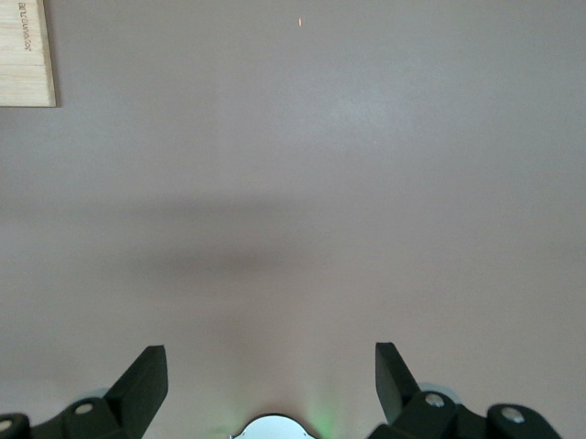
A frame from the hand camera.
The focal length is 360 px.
When the spot at pixel (125,37) and the spot at pixel (141,406) are compared by distance to the camera, the closer is the spot at pixel (141,406).
Between the spot at pixel (299,219) and the spot at pixel (146,375), the one more in the foreground is the spot at pixel (146,375).
Relative to the camera, the spot at pixel (435,279) sits at a depth of 65.7 cm.
Looking through the camera, the spot at pixel (76,64) is about 58.5 cm away.
The spot at pixel (412,80) sits 58.4 cm from the camera.
